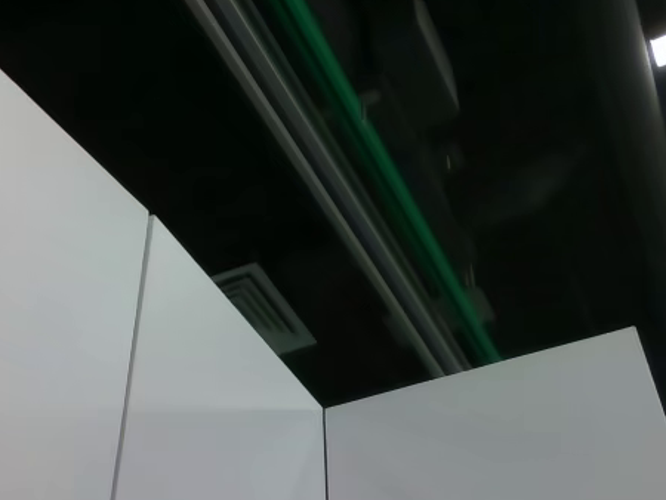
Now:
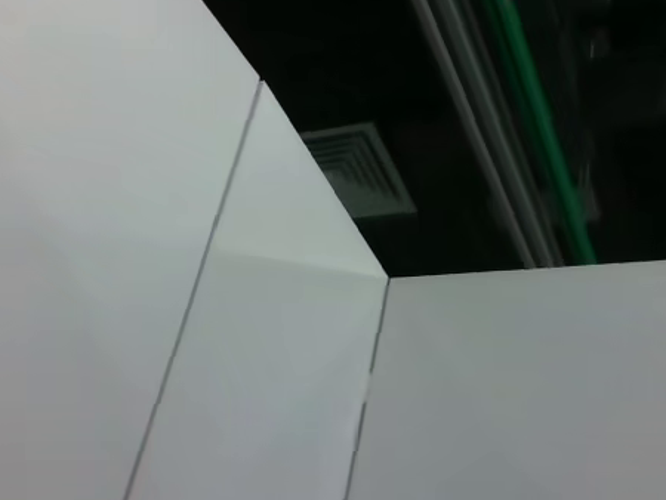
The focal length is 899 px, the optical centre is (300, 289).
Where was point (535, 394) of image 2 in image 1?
out of view
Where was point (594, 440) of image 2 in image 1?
out of view
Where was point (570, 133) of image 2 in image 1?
[449, 240]
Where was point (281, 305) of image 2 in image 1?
[220, 461]
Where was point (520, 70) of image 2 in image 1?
[391, 186]
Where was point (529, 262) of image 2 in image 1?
[438, 372]
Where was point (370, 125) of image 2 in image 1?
[255, 265]
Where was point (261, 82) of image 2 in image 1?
[151, 216]
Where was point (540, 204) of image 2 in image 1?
[437, 312]
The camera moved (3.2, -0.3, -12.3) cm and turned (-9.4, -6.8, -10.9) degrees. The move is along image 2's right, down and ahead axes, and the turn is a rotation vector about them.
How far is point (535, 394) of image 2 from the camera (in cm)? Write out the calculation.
Same point in image 1: out of view, so can't triangulate
Depth ~ 115.0 cm
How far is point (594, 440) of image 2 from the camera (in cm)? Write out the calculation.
Same point in image 1: out of view, so can't triangulate
Depth ~ 109.0 cm
